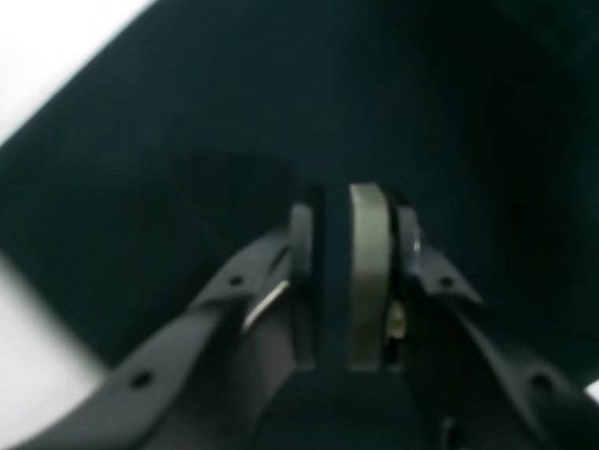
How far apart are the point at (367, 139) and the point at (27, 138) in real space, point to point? approx. 0.127 m
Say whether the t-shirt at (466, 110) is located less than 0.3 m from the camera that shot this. yep
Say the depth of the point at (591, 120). approx. 0.160 m
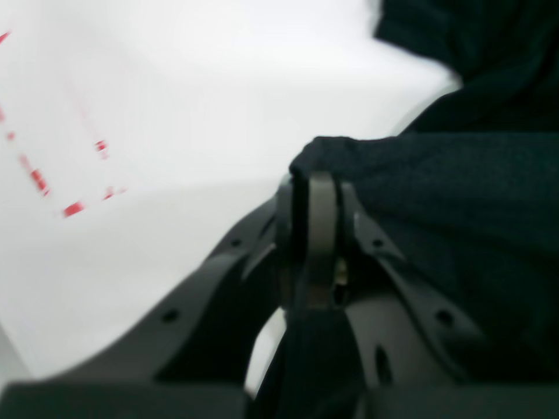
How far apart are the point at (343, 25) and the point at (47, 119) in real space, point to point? approx. 0.256 m
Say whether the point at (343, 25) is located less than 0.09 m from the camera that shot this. nope
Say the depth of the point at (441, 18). approx. 0.173 m
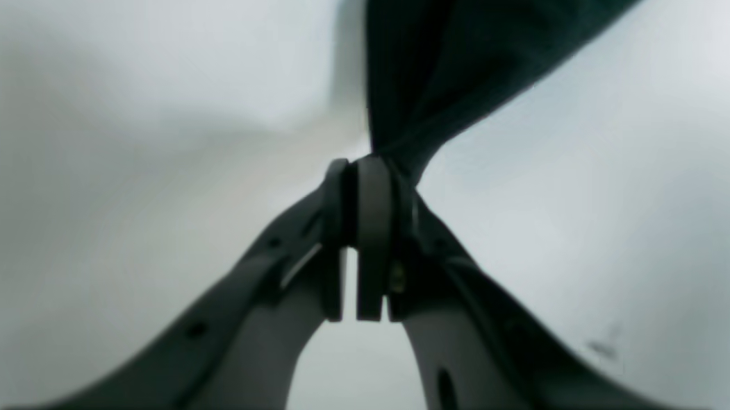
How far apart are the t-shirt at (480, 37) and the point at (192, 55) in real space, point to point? approx. 0.132 m
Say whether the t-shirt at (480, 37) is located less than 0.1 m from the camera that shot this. nope
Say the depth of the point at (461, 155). approx. 0.177 m
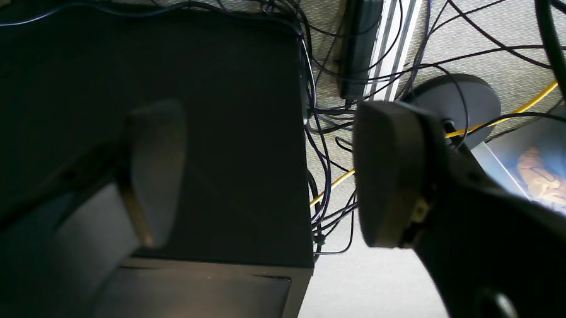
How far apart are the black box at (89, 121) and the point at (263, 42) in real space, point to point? approx. 0.278 m
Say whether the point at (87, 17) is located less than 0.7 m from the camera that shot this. yep
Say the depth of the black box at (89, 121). approx. 0.351 m
